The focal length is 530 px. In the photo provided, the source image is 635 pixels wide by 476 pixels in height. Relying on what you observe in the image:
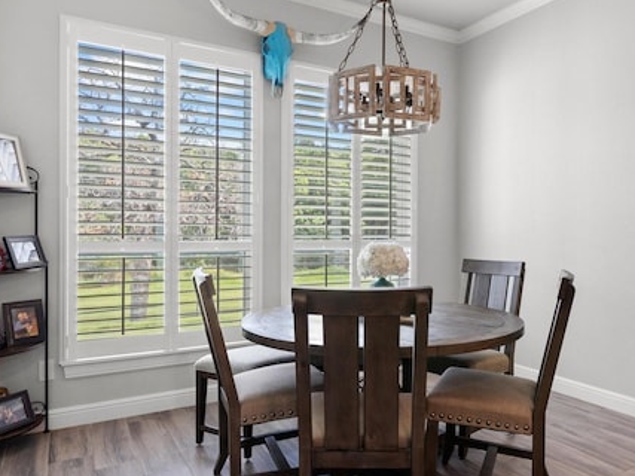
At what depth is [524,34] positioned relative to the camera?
158 inches

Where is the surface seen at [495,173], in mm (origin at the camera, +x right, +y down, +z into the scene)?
(1465, -529, 4256)

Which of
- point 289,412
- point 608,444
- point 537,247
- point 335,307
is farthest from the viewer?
point 537,247

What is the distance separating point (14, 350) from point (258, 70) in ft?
7.37

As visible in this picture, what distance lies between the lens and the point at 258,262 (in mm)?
3737

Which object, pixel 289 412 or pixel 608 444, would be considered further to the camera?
pixel 608 444

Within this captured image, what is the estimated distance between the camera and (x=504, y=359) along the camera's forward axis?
107 inches

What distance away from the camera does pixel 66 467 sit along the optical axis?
2684 mm

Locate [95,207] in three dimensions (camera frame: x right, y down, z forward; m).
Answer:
(-1.30, -0.18, 3.29)

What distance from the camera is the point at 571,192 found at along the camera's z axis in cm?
360

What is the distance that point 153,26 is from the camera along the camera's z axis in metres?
3.45

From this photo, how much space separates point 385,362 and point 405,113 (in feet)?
3.81

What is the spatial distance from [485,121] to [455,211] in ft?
2.69

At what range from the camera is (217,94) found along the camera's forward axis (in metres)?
3.62

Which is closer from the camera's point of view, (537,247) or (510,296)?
(510,296)

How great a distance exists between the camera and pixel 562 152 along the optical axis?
3.67m

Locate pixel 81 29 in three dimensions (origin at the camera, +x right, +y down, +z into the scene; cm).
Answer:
(-137, -122, 326)

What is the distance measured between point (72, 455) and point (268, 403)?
1345mm

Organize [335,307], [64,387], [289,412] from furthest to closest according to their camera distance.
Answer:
[64,387] → [289,412] → [335,307]

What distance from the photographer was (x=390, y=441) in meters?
1.80

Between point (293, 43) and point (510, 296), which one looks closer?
point (510, 296)

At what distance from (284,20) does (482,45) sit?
1.70m

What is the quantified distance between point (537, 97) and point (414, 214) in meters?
1.32
